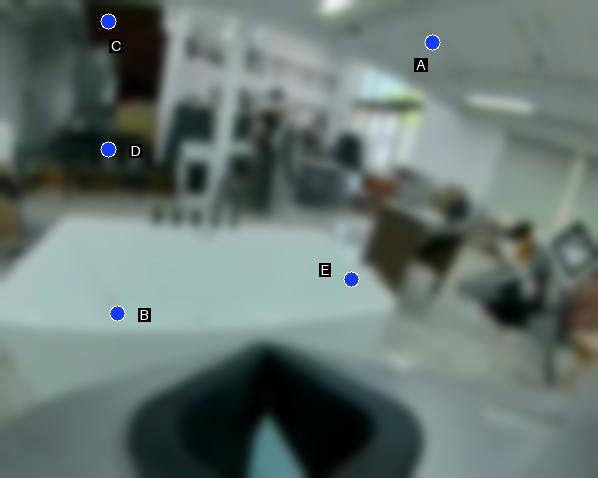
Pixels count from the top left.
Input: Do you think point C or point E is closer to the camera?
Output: point E
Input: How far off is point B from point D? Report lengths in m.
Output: 2.54 m
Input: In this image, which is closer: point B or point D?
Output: point B
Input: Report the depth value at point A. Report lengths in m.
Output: 2.69 m
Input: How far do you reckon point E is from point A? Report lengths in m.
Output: 3.70 m
